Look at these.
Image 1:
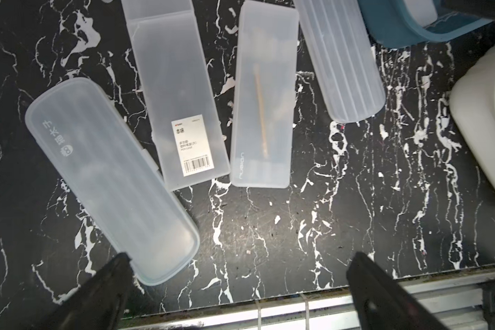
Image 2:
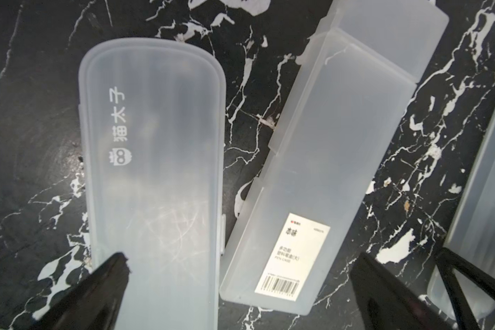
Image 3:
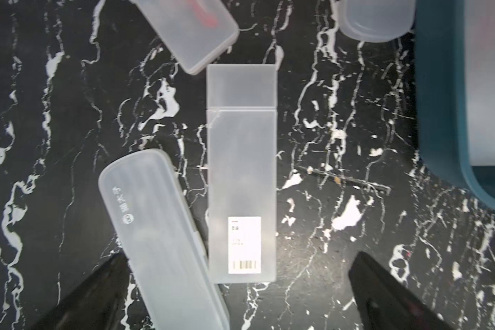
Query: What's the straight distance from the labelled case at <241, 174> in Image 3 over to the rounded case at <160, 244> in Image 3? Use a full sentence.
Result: The segment joining the labelled case at <241, 174> in Image 3 and the rounded case at <160, 244> in Image 3 has a length of 0.111m.
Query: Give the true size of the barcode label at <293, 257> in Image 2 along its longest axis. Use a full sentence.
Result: The actual length of the barcode label at <293, 257> in Image 2 is close to 0.054m.
